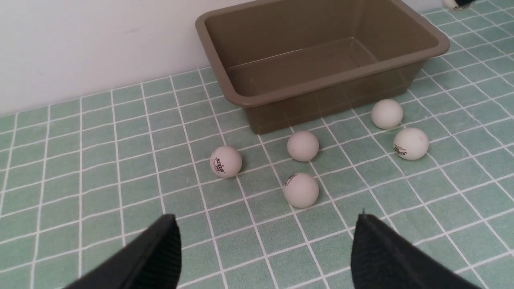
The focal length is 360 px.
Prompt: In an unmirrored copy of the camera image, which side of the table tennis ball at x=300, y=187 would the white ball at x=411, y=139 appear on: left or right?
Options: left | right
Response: right

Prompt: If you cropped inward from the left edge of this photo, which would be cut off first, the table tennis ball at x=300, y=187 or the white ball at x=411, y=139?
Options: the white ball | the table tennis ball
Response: the table tennis ball

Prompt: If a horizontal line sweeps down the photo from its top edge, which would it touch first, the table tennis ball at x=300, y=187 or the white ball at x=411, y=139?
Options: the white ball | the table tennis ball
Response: the white ball

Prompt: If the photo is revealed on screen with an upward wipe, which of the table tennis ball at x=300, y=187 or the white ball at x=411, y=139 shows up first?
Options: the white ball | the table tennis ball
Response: the table tennis ball

